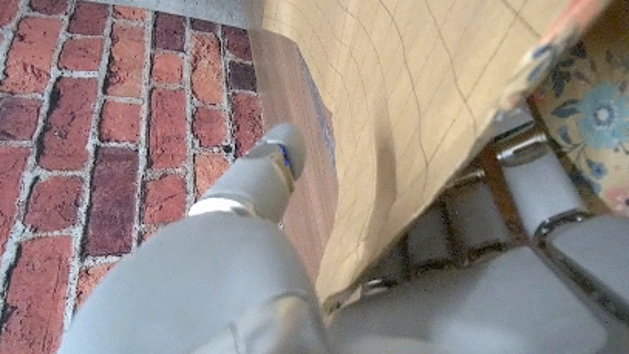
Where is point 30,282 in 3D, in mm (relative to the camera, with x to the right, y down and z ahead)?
(-343, 121, 496)

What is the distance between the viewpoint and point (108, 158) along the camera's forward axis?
617 millimetres

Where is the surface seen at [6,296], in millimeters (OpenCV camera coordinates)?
(-358, 132, 484)

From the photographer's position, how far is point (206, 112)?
0.715 meters

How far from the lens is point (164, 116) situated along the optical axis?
68.7 cm

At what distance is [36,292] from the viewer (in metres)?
0.490

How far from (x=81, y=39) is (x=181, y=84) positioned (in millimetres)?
192

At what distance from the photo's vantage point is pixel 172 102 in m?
0.711

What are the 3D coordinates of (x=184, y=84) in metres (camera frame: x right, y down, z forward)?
(-0.245, -0.167, 0.742)

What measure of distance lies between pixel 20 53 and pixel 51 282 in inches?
16.21

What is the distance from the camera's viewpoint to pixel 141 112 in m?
0.684

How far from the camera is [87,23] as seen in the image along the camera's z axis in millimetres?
778

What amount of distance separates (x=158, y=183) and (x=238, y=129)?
0.172 metres

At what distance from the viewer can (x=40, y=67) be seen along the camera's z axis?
693 mm

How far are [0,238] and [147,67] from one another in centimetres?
36.0

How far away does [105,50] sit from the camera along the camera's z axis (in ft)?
2.454

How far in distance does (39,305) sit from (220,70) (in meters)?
0.483

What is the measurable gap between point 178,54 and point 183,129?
0.191 meters
